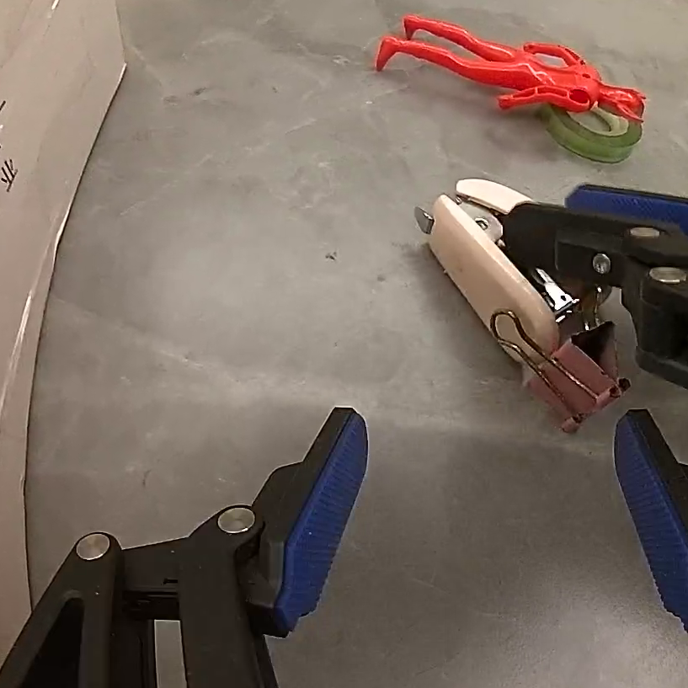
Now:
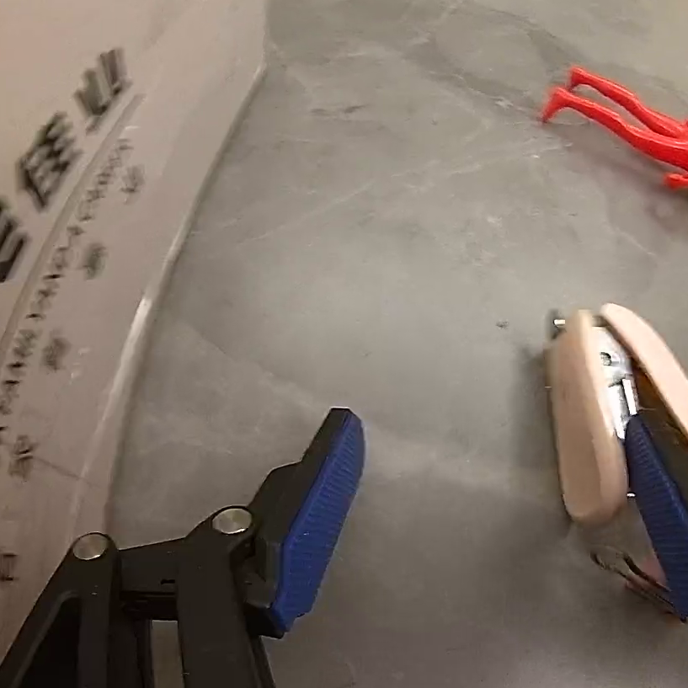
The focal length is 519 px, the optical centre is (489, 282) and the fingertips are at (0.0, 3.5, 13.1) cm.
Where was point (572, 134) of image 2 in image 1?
[407, 77]
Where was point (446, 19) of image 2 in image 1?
out of view
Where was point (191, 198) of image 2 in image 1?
[70, 193]
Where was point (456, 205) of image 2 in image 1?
[290, 157]
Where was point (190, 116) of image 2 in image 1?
[49, 122]
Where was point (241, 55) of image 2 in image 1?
[97, 60]
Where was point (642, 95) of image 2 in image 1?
[481, 30]
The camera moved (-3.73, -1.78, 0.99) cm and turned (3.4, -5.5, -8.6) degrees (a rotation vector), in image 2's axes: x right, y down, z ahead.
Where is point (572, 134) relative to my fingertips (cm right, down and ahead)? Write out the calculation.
Same point in image 1: (407, 77)
Lens distortion: too large to triangulate
Estimated depth ≈ 21.5 cm
Right of the camera ≈ 3.5 cm
Down from the camera ≈ -6.4 cm
Offset = (right, down, depth) - fingertips = (3.5, -6.4, 21.5) - (0.0, 3.5, 13.1) = (3.5, -9.9, 8.4) cm
If I closed now, would that point be between the fingertips? no
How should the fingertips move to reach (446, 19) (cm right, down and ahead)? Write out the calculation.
Same point in image 1: out of view, so can't triangulate
Estimated depth ≈ 24.2 cm
Right of the camera ≈ -2.2 cm
Down from the camera ≈ -13.5 cm
Offset = (right, down, depth) - fingertips = (-2.2, -13.5, 24.2) - (0.0, 3.5, 13.1) = (-2.2, -17.0, 11.1) cm
If I closed now, would that point be between the fingertips? no
